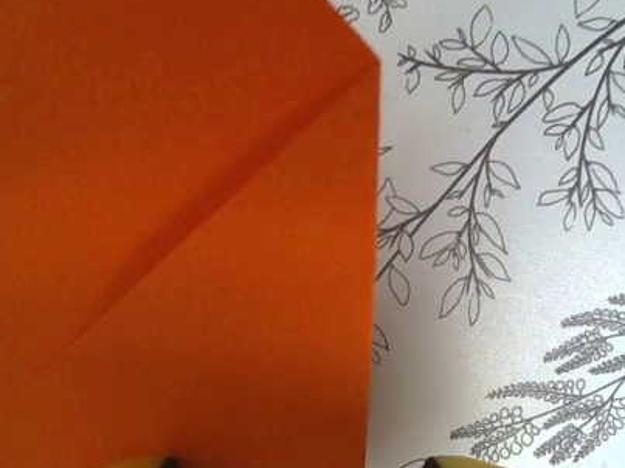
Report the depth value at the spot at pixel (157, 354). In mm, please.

Approximately 92 millimeters

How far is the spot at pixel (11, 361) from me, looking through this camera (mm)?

Approximately 98 millimeters

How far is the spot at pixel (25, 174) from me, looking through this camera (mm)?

Approximately 90 millimeters

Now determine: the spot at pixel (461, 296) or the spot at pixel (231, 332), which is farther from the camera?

The spot at pixel (461, 296)

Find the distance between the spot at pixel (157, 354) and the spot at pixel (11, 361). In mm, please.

Approximately 27 millimeters

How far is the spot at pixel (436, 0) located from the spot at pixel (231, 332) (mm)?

Approximately 64 millimeters

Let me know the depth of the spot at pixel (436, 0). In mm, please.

Approximately 103 millimeters

